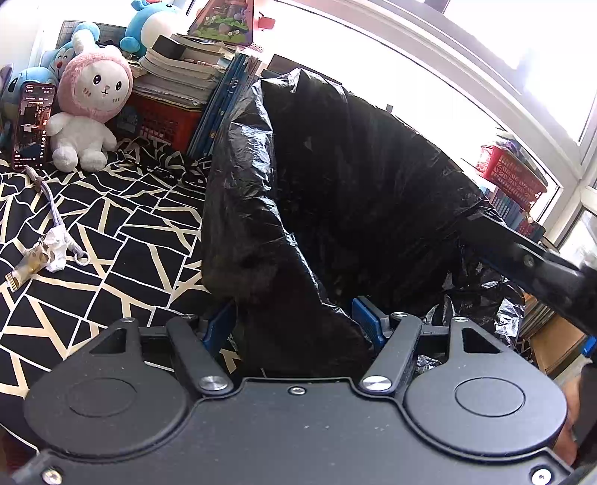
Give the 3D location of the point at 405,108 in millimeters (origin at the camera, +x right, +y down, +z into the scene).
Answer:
(292, -335, 642)

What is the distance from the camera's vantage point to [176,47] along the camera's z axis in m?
0.449

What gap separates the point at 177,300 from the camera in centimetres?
29.7

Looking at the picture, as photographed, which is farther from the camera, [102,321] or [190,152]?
[190,152]

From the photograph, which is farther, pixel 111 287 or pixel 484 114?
pixel 484 114

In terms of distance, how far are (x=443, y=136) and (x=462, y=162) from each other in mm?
104

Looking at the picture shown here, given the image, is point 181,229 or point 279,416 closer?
point 279,416

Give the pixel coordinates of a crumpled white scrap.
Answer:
[56,250]

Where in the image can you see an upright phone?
(34, 125)

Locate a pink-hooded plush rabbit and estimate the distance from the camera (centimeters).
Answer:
[90,108], 35.7 centimeters

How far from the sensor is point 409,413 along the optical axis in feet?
0.155

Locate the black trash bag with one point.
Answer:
[358,194]

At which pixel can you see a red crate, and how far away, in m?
[161,119], 0.523 m

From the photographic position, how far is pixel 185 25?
502mm

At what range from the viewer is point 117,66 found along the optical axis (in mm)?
362

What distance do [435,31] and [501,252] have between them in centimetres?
62.5

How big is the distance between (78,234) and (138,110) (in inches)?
14.71

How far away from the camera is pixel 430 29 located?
1.588 ft

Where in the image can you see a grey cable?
[56, 209]

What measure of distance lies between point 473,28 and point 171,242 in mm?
864

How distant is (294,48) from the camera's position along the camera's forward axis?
2.133 ft

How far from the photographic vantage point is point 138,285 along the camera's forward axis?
0.933 ft

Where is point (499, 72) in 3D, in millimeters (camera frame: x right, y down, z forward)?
(530, -420, 479)
